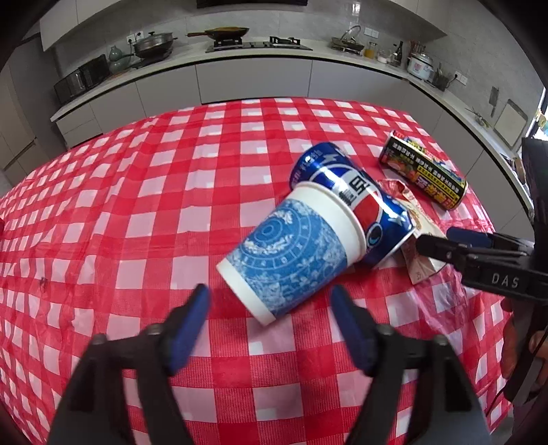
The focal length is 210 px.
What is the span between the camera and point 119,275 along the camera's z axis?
15.7 centimetres

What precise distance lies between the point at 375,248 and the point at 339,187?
4.8cm

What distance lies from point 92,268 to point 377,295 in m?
0.264

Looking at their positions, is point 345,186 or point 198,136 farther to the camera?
point 198,136

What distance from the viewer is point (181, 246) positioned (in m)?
0.175

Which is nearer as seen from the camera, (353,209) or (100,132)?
(353,209)

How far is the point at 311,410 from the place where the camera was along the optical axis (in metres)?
0.109

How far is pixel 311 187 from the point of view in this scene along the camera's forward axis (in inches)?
5.14

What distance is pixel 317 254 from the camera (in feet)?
0.375

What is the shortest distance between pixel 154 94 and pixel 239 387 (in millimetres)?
1575

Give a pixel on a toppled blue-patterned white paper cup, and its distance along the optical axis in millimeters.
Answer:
[284, 257], 112 millimeters

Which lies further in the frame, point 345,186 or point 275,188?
point 275,188

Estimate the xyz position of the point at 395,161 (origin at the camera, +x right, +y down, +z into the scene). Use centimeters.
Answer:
(16.3, -9.2, 22.0)

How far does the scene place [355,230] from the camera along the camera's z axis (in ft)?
0.400

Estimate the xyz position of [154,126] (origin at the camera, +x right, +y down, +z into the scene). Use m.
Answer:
(-0.192, -0.181, 0.285)

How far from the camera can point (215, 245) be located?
0.177 m

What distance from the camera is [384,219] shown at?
0.403ft

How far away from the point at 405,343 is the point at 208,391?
0.430ft
